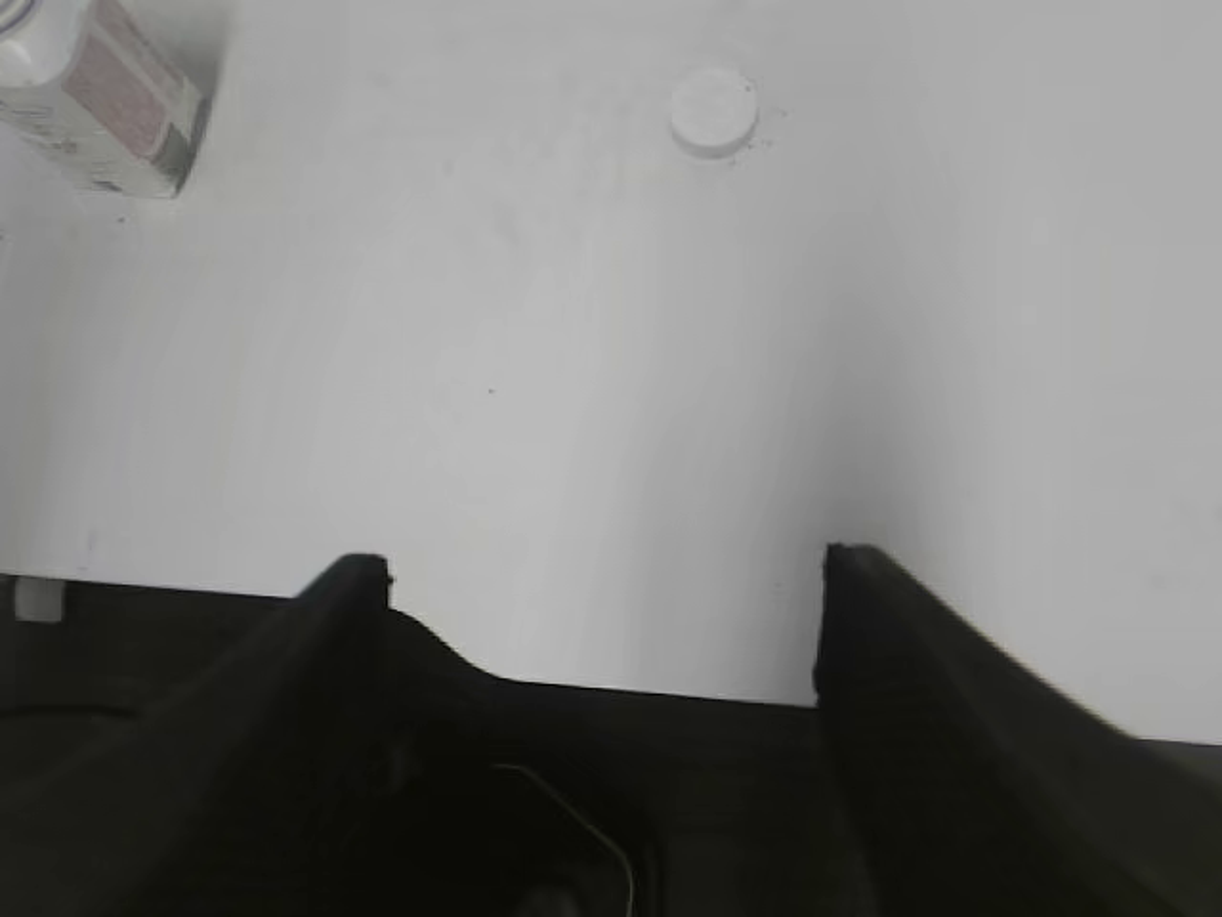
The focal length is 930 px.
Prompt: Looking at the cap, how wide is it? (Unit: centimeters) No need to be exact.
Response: 4 cm

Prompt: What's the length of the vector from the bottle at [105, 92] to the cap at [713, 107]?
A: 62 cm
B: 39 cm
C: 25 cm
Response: C

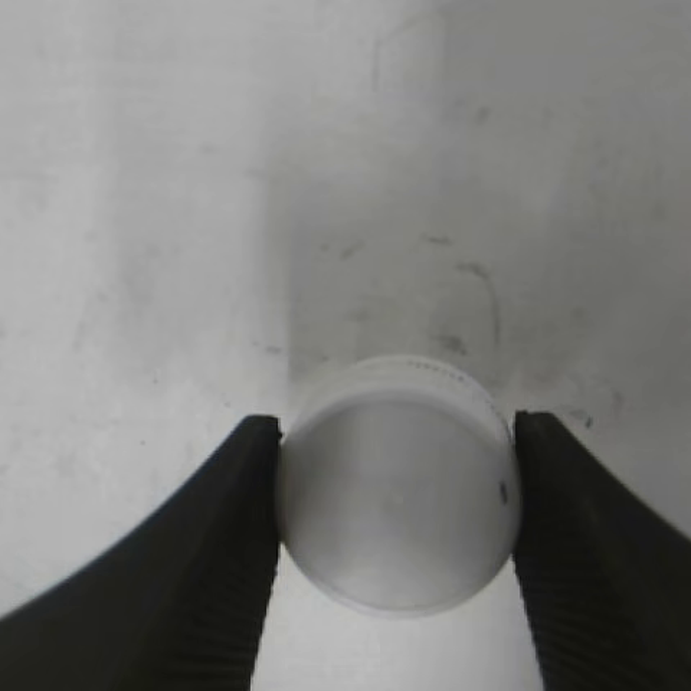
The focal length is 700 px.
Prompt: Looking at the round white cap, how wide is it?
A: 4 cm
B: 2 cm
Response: A

